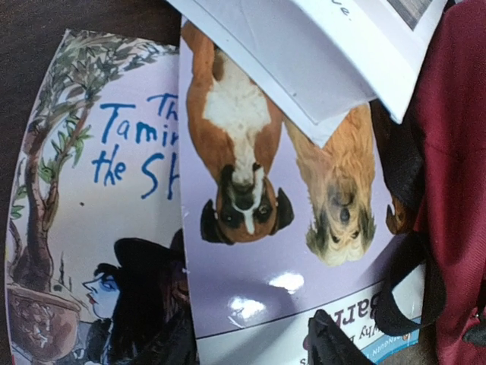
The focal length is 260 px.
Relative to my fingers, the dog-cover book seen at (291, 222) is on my right.
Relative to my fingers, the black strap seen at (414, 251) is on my right.
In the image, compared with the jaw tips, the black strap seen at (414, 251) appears higher.
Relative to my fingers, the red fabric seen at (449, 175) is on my right.
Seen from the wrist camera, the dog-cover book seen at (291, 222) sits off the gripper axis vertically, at 3.1 centimetres up.
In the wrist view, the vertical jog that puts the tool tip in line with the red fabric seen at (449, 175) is 5.1 centimetres up.
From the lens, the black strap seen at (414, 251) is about 12.3 centimetres away.
